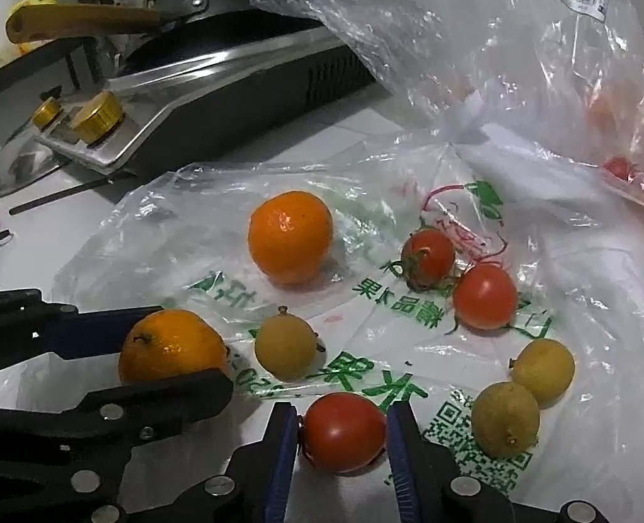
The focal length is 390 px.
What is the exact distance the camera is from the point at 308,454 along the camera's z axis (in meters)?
0.12

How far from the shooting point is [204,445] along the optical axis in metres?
0.13

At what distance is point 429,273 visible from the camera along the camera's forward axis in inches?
6.82

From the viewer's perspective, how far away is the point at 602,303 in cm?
15.0

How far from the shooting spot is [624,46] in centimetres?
17.4

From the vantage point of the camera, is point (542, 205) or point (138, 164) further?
point (138, 164)

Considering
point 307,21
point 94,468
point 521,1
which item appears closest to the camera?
point 94,468

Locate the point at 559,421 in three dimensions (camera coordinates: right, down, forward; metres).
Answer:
(0.091, 0.059, 0.119)

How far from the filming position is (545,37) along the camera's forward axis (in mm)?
194

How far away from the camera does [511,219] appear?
16.7 cm

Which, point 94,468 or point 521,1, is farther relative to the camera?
point 521,1

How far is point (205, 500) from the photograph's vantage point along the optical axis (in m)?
0.07

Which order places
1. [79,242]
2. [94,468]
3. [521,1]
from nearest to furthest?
[94,468], [521,1], [79,242]

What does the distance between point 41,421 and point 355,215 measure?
6.80 inches

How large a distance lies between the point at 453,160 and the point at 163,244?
16.3 cm

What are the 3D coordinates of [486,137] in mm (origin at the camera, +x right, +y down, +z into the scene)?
(81, -64, 176)

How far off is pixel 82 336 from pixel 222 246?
0.10 m

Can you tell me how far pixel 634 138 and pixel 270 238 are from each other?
0.811 feet

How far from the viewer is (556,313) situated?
153 millimetres

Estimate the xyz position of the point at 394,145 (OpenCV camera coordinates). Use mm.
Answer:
(39, -64, 205)

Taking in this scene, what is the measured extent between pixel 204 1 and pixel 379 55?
227 millimetres

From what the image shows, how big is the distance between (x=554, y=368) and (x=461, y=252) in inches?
3.05
